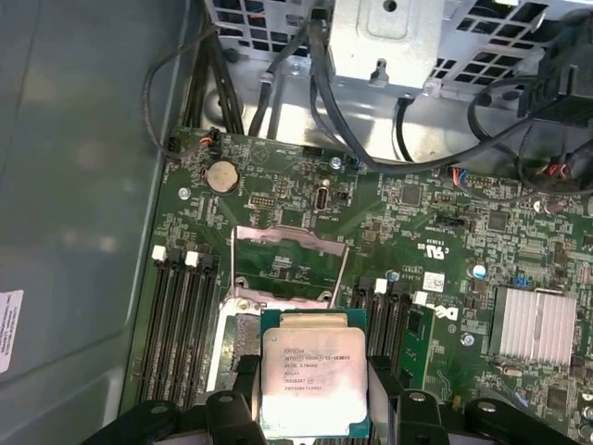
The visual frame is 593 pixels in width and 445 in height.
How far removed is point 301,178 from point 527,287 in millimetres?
160

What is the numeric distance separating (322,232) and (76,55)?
0.16m

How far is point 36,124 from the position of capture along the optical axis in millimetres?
128

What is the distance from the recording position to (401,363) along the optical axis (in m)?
0.22

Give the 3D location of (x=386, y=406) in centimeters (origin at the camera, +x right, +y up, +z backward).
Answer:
(3.0, -5.8, -11.7)

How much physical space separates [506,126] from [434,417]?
0.23 m

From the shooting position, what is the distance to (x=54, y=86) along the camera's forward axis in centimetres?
13.3

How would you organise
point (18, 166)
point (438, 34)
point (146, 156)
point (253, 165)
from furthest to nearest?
point (253, 165) > point (146, 156) > point (438, 34) > point (18, 166)

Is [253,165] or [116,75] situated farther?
[253,165]

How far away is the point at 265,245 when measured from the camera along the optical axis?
238 mm

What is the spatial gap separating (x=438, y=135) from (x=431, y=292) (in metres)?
0.11

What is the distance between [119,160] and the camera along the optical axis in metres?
0.19

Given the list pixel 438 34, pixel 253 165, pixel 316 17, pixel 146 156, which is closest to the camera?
pixel 438 34

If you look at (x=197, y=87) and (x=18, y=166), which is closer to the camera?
(x=18, y=166)

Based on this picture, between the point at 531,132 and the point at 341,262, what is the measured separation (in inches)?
5.76

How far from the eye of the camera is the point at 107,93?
6.63 inches

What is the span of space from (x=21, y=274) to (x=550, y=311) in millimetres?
273

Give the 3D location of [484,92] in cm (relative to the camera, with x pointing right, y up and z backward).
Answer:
(12.2, 8.6, -23.4)

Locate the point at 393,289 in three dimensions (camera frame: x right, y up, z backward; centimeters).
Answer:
(5.8, -3.7, -21.7)

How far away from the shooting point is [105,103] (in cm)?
16.8

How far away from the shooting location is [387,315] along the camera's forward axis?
9.08 inches

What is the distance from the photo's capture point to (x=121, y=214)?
0.664 ft
